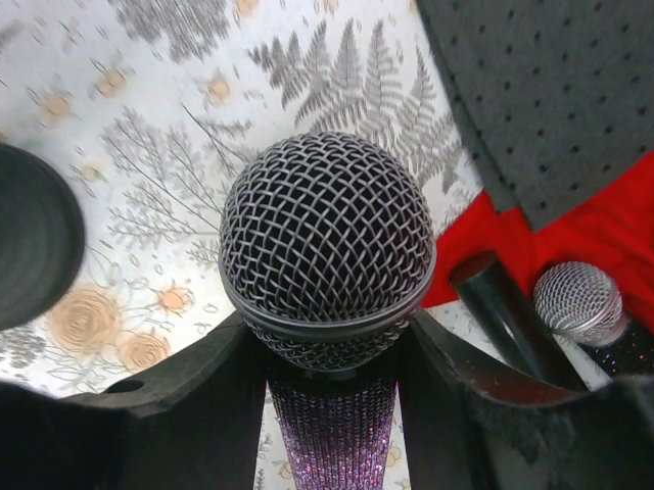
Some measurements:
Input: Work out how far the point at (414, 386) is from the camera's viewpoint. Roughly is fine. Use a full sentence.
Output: The estimated depth of the point at (414, 386) from the camera is 11 centimetres.
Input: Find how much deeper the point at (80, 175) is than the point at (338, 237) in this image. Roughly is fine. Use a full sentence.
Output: The additional distance from the camera to the point at (80, 175), beyond the point at (338, 237), is 18 centimetres.
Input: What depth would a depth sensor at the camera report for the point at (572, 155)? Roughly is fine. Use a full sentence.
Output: The distance between the lens and the point at (572, 155) is 27 centimetres.
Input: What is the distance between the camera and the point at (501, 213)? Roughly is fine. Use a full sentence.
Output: In this image, the depth of the point at (501, 213) is roughly 29 centimetres.
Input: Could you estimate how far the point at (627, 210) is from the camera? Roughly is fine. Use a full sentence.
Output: As far as I can tell, the point at (627, 210) is 30 centimetres from the camera.
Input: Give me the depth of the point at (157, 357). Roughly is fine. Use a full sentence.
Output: The distance between the lens and the point at (157, 357) is 27 centimetres.
